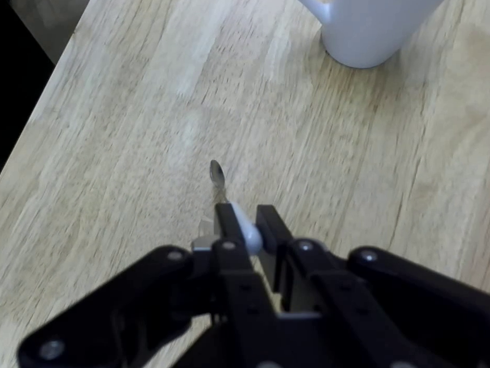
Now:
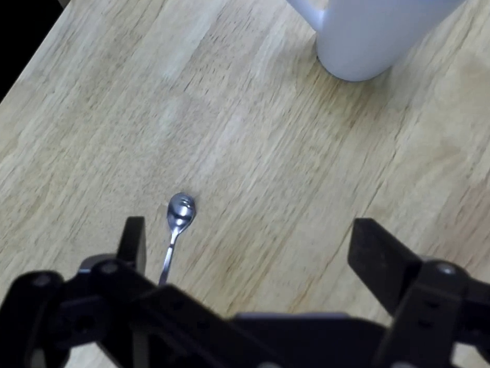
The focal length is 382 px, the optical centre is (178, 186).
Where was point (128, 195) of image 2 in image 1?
[165, 216]
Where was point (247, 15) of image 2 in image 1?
[249, 23]
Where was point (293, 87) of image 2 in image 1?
[309, 83]
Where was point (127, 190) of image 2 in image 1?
[162, 212]
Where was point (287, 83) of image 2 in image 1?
[302, 80]
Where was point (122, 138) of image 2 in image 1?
[147, 161]
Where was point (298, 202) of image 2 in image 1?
[341, 193]
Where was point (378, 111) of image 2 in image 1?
[397, 92]
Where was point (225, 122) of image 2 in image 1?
[250, 127]
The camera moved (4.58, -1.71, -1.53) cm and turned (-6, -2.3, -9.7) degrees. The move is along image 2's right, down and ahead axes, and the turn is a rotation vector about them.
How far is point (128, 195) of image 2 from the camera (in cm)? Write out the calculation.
Same point in image 1: (165, 216)
Lens distortion: small
With the camera's turn undone = (165, 216) rotated by (6, 2.3, 9.7) degrees = (179, 175)
Parallax in x = 179 - 128 = 51 px
Pixels from centre = 179 - 178 = 1 px
Depth = (focal length * move right - pixels from centre * move ahead) / parallax = (382 * 4.58 - 1 * (-1.53)) / 51 = (1749.56 - (-1.53)) / 51 = 1751.09 / 51 = 34.3 cm
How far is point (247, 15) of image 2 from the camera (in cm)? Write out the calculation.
Same point in image 1: (249, 23)
Lens distortion: small
With the camera's turn undone = (249, 23) rotated by (6, 2.3, 9.7) degrees = (301, -12)
Parallax in x = 301 - 247 = 54 px
Pixels from centre = 301 - 178 = 123 px
Depth = (focal length * move right - pixels from centre * move ahead) / parallax = (382 * 4.58 - 123 * (-1.53)) / 54 = (1749.56 - (-188.19)) / 54 = 1937.75 / 54 = 35.9 cm
